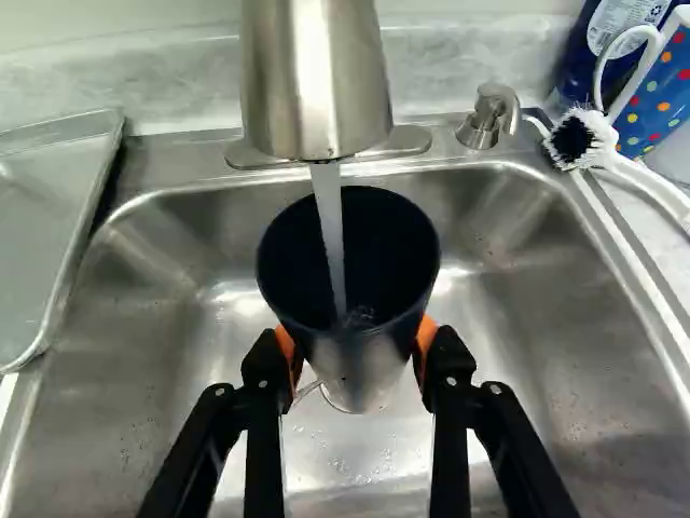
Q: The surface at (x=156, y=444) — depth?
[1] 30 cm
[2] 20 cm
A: 1
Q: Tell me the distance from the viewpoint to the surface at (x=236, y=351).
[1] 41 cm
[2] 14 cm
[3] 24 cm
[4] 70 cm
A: 1
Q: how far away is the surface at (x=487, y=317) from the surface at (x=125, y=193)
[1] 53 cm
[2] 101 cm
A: 1
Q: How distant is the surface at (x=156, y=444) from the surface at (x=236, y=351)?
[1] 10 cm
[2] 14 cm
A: 2
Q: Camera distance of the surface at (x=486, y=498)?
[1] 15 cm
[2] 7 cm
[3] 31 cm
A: 3
